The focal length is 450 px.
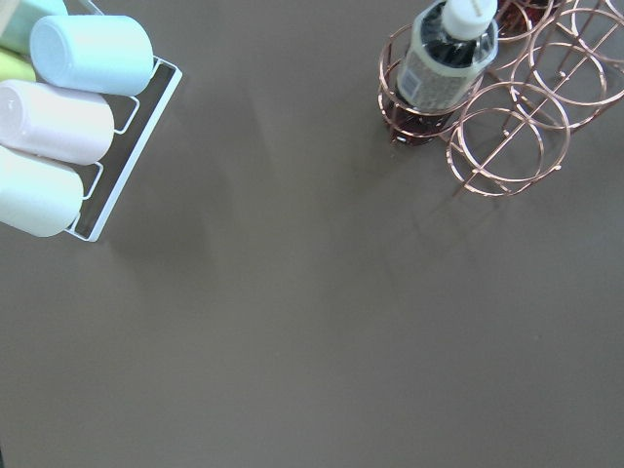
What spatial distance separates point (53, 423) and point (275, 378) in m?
0.263

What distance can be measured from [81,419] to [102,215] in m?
0.231

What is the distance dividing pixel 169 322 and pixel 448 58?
15.26 inches

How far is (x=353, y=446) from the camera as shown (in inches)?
18.41

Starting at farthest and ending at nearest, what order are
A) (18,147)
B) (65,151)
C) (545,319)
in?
(545,319), (65,151), (18,147)

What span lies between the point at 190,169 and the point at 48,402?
0.312 m

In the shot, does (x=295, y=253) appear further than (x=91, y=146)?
Yes

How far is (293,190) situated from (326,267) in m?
0.093

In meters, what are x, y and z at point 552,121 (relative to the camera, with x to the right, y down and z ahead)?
(0.253, -0.122, 0.478)

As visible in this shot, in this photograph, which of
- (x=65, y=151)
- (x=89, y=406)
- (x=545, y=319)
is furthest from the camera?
(x=89, y=406)

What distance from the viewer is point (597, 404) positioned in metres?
0.443

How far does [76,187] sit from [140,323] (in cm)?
16.5

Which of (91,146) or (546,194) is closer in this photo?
(91,146)

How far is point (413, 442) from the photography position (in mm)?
461

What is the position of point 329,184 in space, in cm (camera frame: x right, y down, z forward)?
(1.8, -5.7, 50.1)

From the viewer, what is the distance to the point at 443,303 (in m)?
0.472

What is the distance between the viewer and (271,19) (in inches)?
20.90

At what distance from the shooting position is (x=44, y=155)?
41.6cm

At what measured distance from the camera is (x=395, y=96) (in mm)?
406

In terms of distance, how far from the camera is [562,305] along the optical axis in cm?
45.7

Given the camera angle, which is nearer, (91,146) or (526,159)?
(91,146)

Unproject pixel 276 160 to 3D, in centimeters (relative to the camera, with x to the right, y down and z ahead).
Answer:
(-4.1, -8.6, 51.1)

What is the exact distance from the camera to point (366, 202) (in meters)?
0.493
